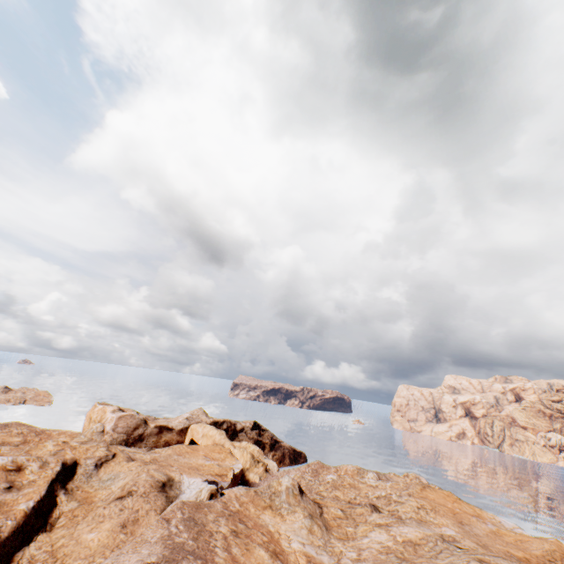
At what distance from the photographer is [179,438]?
56.6 m

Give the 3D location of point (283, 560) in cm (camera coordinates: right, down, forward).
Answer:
(9, 1876, 1897)

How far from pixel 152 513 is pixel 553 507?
103m

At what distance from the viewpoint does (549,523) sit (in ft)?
200

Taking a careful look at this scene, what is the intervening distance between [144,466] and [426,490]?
103ft

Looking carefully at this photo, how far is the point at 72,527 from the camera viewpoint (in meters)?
21.6

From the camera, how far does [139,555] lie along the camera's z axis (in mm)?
16047

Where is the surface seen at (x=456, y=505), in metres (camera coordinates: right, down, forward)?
(19.01, 24.27, 30.64)

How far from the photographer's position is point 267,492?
26.9 metres

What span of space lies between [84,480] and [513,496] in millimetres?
102512

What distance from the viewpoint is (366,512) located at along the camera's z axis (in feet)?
92.1

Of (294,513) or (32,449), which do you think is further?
(32,449)

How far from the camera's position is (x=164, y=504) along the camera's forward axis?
76.3 feet

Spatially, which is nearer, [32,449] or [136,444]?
[32,449]

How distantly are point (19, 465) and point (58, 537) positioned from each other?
9306 mm

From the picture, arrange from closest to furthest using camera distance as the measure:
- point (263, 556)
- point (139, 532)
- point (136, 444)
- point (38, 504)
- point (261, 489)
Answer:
1. point (263, 556)
2. point (139, 532)
3. point (38, 504)
4. point (261, 489)
5. point (136, 444)

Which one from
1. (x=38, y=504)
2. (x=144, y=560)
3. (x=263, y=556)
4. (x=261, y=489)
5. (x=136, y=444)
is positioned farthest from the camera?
(x=136, y=444)

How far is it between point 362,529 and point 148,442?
43.2m

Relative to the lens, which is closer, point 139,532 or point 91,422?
point 139,532

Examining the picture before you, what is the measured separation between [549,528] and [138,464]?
82492 millimetres

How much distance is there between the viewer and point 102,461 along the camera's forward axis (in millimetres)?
31078

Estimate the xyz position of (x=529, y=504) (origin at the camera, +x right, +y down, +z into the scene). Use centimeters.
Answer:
(6273, 5647, 7156)

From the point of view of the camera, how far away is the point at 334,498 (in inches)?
1298
